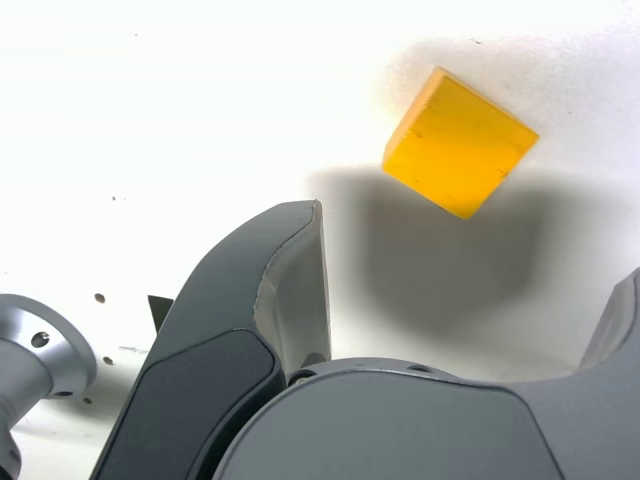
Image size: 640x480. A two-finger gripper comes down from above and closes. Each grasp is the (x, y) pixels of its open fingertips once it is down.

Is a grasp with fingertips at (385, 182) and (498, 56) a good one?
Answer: Yes

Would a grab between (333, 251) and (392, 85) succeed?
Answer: No

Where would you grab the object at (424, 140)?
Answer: [[383, 181], [529, 77]]

